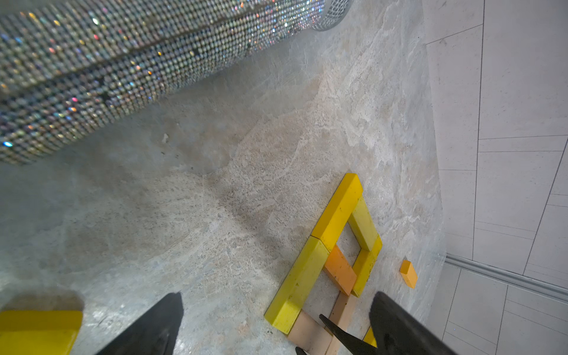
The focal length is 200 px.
In the wrist camera view, aligning the jaws with the tan block seen at column 308, row 334 takes a move of 36 millimeters right and 143 millimeters down.
Along the tool axis, the tan block seen at column 308, row 334 sits beyond the tool tip by 61 millimeters.
The along-axis distance from the fingertips to the orange block seen at column 338, row 269 works out to 108 millimeters.
